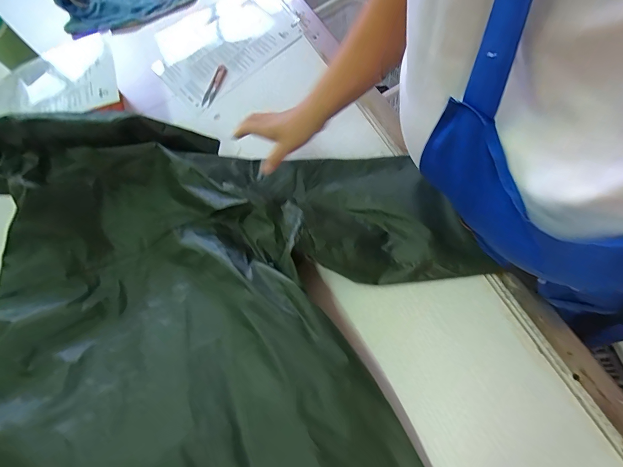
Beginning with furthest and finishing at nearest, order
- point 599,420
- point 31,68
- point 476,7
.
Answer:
point 31,68 → point 599,420 → point 476,7

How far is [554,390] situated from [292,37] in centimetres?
80.4

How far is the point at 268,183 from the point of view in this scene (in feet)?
1.893

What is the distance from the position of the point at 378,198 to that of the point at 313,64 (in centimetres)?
45.0

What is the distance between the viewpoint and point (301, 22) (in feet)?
2.621

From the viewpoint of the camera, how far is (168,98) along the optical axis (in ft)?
2.674

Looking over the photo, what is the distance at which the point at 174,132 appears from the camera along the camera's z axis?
59.5 cm

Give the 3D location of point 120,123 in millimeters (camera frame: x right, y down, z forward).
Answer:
(-305, -176, 549)

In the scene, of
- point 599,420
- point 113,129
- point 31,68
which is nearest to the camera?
point 599,420

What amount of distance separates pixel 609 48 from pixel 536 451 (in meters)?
0.423

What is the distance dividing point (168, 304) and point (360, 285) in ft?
0.908

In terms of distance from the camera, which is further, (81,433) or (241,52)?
(241,52)

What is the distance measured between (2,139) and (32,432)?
16.32 inches

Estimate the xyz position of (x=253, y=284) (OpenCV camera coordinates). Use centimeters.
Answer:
(-7.8, 6.9, 45.8)

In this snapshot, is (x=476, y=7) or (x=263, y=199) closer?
(x=476, y=7)

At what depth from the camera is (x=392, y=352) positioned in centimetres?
46.4

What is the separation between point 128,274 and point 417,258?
0.444m

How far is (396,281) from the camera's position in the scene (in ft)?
1.624

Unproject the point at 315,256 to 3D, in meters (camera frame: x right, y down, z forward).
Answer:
(0.005, 0.032, 0.472)

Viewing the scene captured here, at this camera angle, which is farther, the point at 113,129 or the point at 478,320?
the point at 113,129

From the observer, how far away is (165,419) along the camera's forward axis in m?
0.408

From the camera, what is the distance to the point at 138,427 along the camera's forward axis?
409 millimetres

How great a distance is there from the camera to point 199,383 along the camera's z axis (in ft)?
1.364
